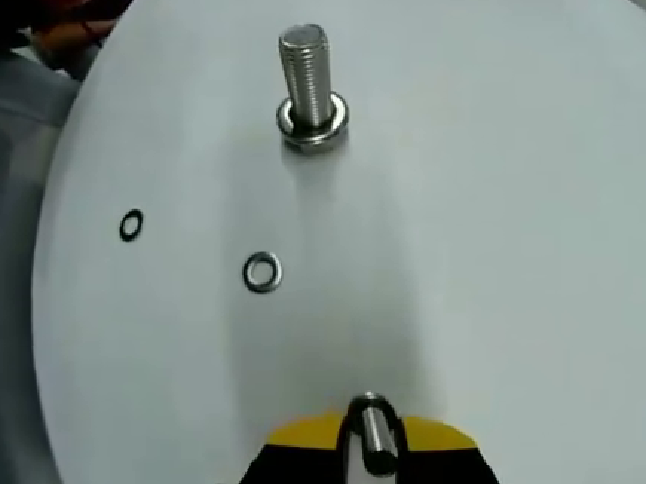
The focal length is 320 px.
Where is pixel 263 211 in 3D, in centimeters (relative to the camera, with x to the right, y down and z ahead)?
(-2.9, -1.5, 15.2)

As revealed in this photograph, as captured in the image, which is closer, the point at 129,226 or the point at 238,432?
the point at 238,432

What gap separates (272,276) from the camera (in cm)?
14.1

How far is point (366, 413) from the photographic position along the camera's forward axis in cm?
11.3

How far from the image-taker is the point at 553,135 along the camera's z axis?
0.506ft

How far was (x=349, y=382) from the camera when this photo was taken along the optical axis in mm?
124

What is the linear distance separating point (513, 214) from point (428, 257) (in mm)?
54

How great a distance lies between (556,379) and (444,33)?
0.24m

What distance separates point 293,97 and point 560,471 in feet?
0.75

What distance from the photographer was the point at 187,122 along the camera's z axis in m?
0.18

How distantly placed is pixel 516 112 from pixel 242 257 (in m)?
0.18

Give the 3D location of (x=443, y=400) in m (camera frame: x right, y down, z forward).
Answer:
(0.051, 0.068, 0.117)

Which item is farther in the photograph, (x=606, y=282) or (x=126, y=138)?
(x=126, y=138)

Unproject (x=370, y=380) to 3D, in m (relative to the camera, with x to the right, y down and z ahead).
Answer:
(0.019, 0.059, 0.123)

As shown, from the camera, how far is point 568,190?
142 mm

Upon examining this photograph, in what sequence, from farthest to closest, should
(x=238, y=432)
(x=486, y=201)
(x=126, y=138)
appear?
(x=126, y=138)
(x=486, y=201)
(x=238, y=432)

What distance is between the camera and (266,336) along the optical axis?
0.13m

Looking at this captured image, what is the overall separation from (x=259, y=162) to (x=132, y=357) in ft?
0.40

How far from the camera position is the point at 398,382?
122 mm

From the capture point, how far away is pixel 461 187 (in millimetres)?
147

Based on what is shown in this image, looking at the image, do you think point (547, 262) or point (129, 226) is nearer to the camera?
point (547, 262)

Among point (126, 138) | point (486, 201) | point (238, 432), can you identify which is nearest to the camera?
point (238, 432)
